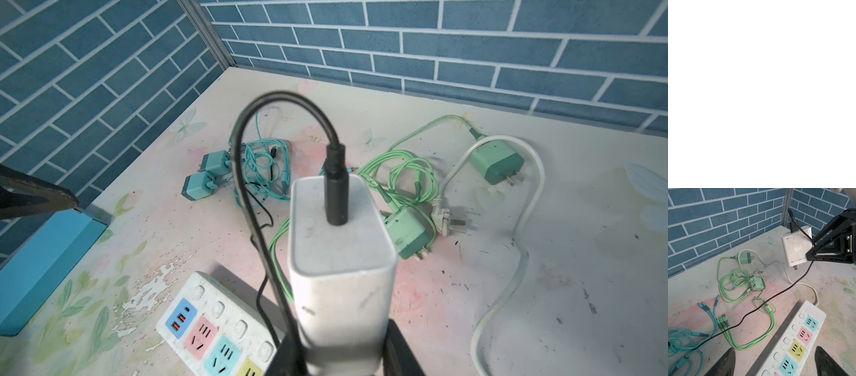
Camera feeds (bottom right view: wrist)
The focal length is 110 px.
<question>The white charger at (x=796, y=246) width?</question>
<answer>5.3 centimetres</answer>
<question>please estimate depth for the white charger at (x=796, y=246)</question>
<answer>20.0 centimetres</answer>
